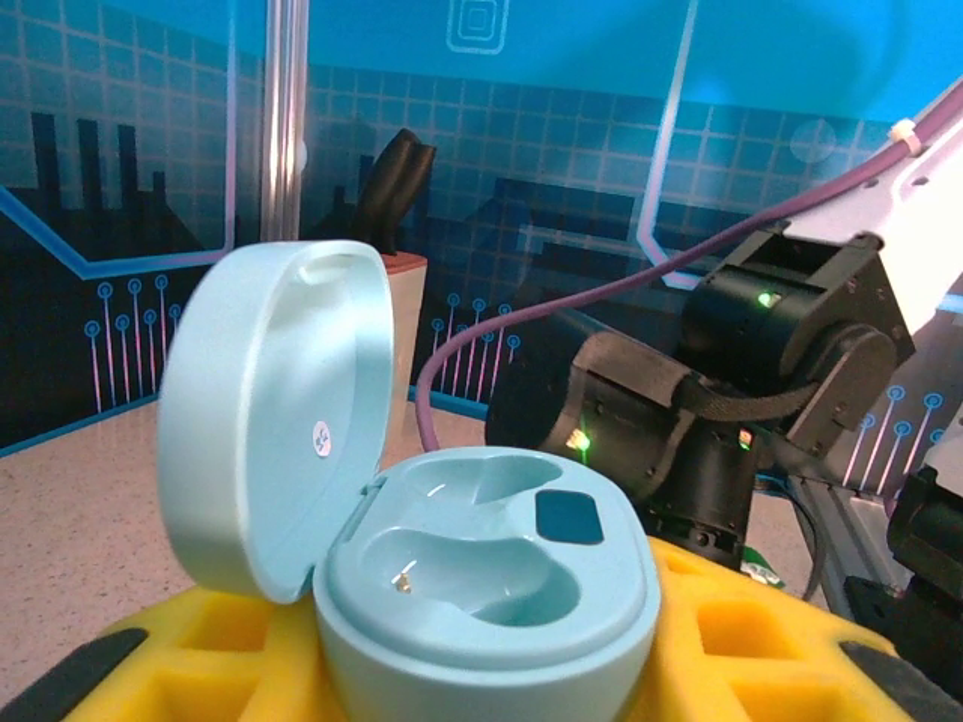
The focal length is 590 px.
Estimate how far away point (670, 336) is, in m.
0.72
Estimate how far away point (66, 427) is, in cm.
60.1
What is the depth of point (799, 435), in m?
0.23
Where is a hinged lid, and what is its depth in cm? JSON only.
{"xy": [271, 405], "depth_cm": 6.9}
